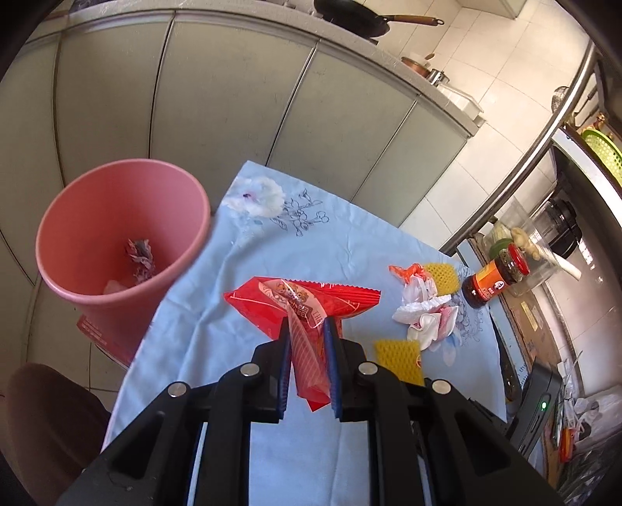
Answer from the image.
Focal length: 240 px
the spot at (451, 119) camera distance	700 millimetres.
line length the spot at (180, 113) to the spot at (348, 106)	504 millimetres.
less depth (the spot at (395, 199) vs the spot at (484, 387))	The spot at (484, 387).
Distance (the spot at (409, 129), the spot at (484, 387))	835 millimetres.
